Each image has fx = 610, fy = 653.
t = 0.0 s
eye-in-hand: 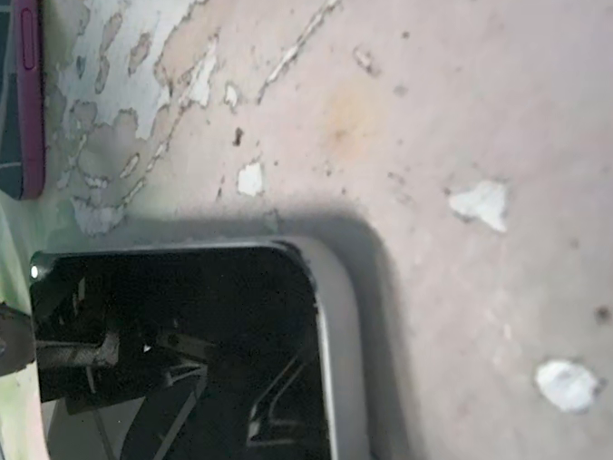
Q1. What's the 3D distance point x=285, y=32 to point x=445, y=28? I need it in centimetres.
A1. 3.2 centimetres

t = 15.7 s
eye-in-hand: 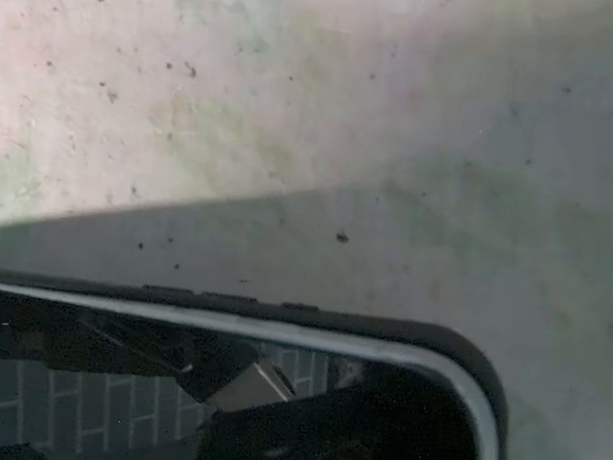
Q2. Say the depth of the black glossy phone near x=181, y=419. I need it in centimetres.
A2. 11.9 centimetres

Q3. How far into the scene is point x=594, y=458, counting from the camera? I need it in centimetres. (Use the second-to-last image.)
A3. 7.9 centimetres

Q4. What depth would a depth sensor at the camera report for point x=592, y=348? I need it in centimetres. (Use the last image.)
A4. 14.2 centimetres

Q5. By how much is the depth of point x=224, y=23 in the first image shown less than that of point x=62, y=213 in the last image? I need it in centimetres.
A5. 2.9 centimetres

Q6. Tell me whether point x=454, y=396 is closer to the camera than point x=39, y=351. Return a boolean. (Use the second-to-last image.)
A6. true

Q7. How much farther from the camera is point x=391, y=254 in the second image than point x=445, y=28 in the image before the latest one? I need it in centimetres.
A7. 5.7 centimetres

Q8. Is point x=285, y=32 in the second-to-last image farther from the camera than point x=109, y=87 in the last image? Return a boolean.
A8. false

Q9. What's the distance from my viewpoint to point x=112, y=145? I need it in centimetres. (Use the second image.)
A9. 14.8 centimetres

